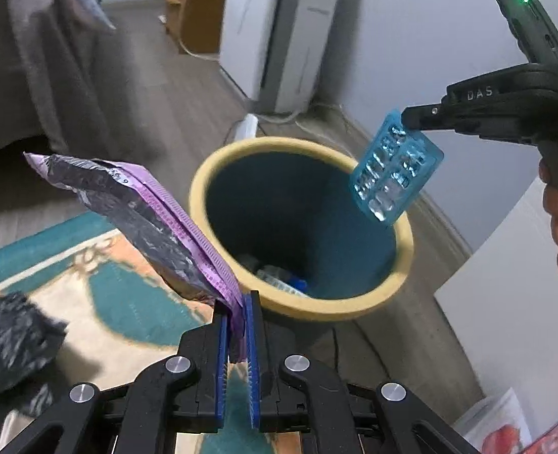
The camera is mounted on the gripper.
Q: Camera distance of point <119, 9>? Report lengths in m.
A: 1.971
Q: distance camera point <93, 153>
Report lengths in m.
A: 0.618
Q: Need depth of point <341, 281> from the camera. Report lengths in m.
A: 0.472
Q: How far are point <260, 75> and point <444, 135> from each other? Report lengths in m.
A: 0.569
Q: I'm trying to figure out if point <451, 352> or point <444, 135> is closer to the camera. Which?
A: point <451, 352>
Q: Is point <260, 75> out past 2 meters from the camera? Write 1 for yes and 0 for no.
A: 0
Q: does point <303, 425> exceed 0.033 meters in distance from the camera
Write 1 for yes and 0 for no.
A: 1
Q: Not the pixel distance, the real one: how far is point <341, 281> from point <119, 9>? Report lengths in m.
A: 2.879
